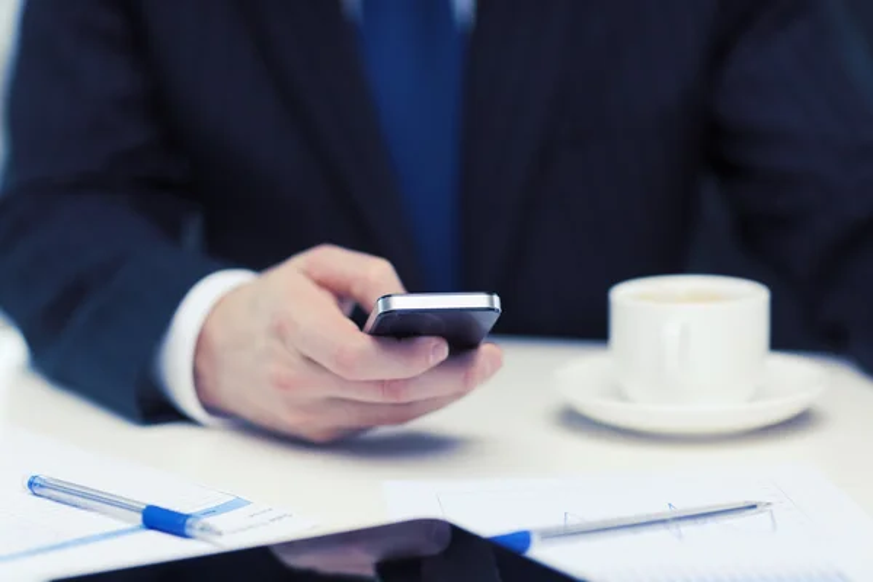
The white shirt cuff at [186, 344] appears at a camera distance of 995 millimeters.
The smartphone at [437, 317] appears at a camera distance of 823 millimeters.
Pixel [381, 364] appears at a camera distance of 868 millimeters.
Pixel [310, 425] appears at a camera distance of 925 millimeters.
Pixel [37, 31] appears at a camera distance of 1266 millimeters.
